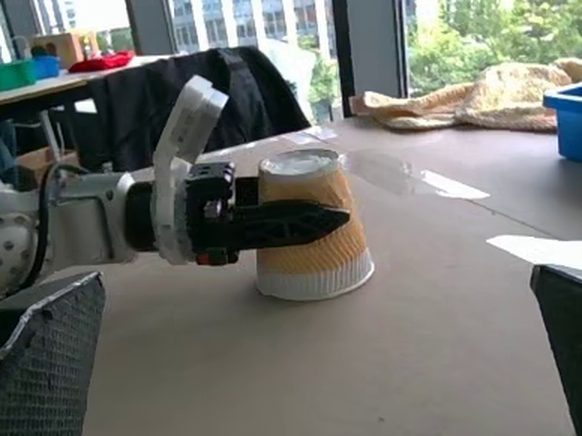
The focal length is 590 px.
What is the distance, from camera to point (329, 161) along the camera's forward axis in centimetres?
36.0

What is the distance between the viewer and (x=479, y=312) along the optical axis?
333 millimetres

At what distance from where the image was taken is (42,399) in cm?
7.2

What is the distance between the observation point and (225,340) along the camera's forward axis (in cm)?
34.4

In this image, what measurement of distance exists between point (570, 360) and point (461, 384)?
0.202 meters

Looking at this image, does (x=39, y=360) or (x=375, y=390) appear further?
(x=375, y=390)

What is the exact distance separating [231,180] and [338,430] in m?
0.159

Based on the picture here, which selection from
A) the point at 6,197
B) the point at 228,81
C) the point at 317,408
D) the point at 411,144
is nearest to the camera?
the point at 317,408

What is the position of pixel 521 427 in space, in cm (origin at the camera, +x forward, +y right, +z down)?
(25.0, 9.6, 8.8)

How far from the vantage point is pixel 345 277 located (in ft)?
1.226

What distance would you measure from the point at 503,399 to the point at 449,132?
44.8cm

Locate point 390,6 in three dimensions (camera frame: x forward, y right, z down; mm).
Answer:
(1296, 215, -457)

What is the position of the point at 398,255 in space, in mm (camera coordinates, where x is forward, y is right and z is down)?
(411, 73, 26)

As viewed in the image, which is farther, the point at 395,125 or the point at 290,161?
the point at 395,125

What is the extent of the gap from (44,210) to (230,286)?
0.429 feet

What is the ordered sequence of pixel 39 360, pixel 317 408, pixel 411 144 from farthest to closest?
pixel 411 144
pixel 317 408
pixel 39 360

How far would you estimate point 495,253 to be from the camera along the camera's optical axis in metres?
0.391

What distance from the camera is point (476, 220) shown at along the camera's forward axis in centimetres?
44.4

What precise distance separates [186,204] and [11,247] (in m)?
0.105

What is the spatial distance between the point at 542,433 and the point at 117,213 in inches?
9.85

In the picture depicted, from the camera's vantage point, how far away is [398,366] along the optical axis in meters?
0.300

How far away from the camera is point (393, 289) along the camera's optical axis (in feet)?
1.215

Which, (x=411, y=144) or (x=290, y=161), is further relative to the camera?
(x=411, y=144)
